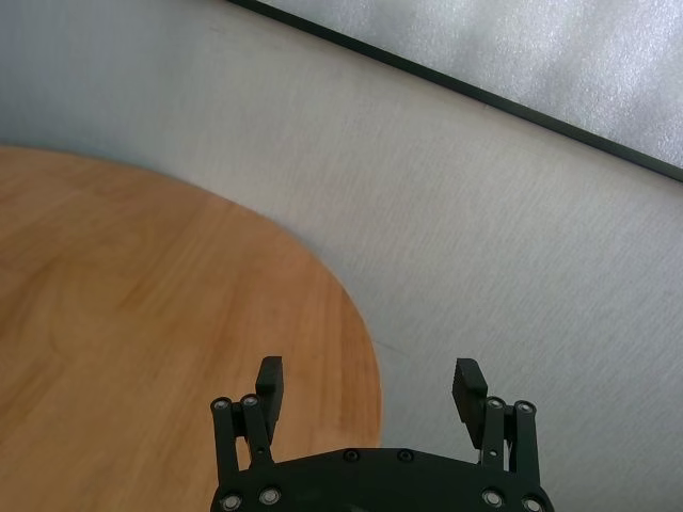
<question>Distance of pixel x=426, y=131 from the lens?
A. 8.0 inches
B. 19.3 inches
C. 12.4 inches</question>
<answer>B.</answer>
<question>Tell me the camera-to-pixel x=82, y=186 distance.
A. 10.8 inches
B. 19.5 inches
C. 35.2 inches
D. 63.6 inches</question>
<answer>B.</answer>
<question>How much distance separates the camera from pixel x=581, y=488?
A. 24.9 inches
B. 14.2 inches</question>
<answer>A.</answer>
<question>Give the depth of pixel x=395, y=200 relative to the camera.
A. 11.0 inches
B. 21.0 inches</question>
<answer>B.</answer>
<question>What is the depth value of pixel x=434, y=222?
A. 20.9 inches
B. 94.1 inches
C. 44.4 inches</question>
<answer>A.</answer>
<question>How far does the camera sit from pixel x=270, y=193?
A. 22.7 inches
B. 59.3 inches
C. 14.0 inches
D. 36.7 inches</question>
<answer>A.</answer>
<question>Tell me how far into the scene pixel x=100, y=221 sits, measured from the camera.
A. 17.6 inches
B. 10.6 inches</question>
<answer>A.</answer>
